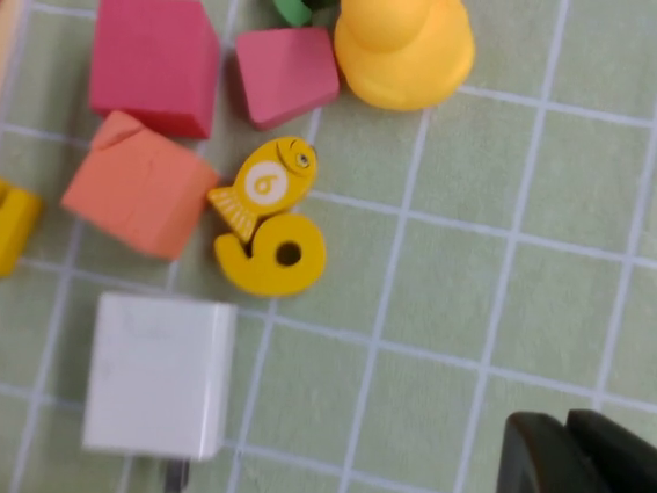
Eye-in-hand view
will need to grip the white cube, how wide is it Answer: About 1.9 inches
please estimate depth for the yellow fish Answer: About 10.0 inches
